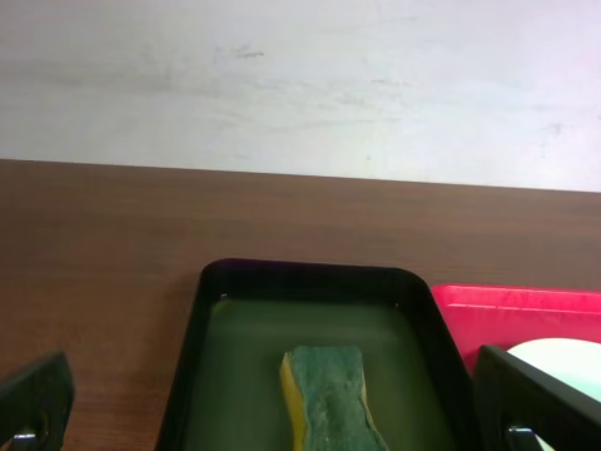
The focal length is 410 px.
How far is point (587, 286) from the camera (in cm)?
42.1
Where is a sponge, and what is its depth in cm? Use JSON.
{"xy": [322, 381], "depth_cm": 26.2}
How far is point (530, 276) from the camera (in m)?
0.430
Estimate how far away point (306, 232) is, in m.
0.479
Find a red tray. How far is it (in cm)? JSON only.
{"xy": [495, 315], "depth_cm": 36.8}
